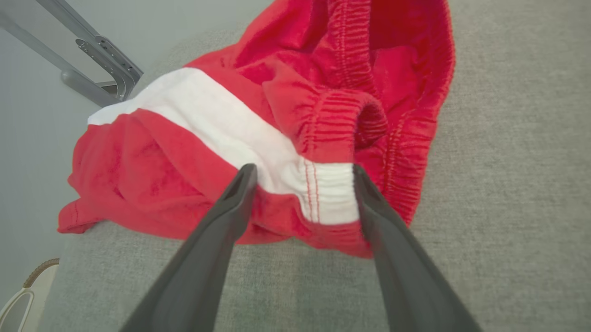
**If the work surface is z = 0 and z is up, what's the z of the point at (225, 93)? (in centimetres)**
It's 5.1 cm up.

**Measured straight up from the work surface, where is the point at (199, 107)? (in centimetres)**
Its height is 5.2 cm.

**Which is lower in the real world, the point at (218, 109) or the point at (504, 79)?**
It's the point at (504, 79).

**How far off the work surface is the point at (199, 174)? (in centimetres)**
Its height is 4.2 cm.

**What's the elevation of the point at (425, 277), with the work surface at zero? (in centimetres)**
Its height is 5.5 cm.

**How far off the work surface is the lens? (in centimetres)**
It's 12.5 cm up.

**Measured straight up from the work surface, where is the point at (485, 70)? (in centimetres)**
Its height is 0.0 cm.

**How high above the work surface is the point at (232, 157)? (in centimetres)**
It's 4.3 cm up.

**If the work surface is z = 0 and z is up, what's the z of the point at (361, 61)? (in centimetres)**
It's 3.9 cm up.

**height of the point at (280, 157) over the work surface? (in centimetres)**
It's 4.1 cm up.

